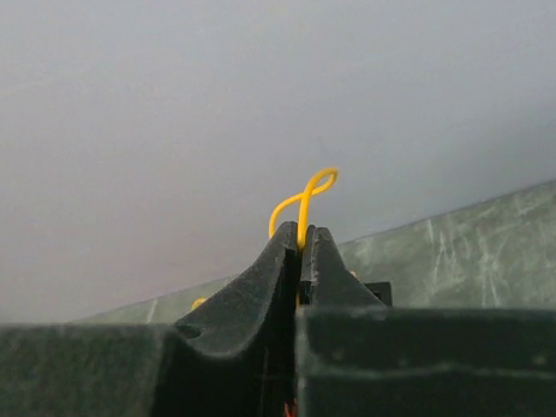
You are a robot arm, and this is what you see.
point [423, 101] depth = 16.6 in
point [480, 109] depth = 17.3 in
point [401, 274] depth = 20.9 in
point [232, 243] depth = 21.4 in
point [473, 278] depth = 20.0 in
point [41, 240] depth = 19.5 in
